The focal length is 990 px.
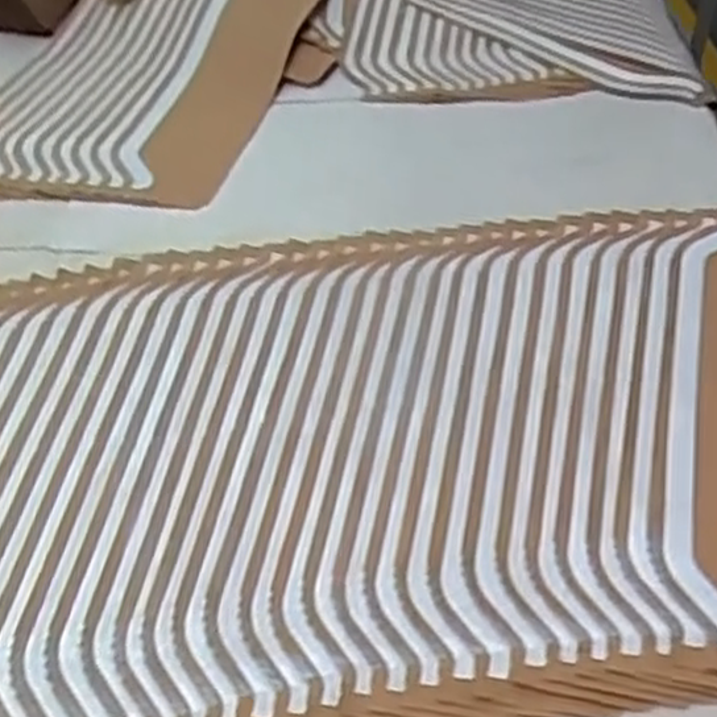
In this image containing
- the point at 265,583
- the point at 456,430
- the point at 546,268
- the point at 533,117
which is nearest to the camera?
the point at 265,583

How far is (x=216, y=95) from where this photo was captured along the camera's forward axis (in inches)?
45.47

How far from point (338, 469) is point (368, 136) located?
1.729 feet

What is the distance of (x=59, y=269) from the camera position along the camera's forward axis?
73.8 centimetres

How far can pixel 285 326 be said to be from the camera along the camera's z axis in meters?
0.69

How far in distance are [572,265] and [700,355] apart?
113 millimetres

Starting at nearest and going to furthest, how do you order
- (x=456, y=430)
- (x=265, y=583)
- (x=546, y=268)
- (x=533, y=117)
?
(x=265, y=583)
(x=456, y=430)
(x=546, y=268)
(x=533, y=117)

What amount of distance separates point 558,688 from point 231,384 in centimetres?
28.7

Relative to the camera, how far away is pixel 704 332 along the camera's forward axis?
746 mm

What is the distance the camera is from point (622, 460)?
60.9 centimetres

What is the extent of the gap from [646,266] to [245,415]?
0.34m

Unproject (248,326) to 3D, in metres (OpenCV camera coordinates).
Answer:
(-0.077, -0.022, 0.689)

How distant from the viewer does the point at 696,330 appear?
2.442 feet

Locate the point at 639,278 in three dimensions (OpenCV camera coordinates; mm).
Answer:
(212, -60, 762)

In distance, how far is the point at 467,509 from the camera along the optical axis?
0.56 m

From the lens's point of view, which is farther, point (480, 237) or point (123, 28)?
point (123, 28)

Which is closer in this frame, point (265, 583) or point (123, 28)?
point (265, 583)

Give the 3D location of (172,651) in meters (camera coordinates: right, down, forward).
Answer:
(-0.094, 0.148, 0.490)

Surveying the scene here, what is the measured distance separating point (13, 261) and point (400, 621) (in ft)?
1.39

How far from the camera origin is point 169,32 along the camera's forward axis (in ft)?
3.31

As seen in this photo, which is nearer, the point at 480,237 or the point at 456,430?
the point at 456,430

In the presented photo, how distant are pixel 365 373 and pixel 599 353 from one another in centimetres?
16.2

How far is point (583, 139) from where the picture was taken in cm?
102.4
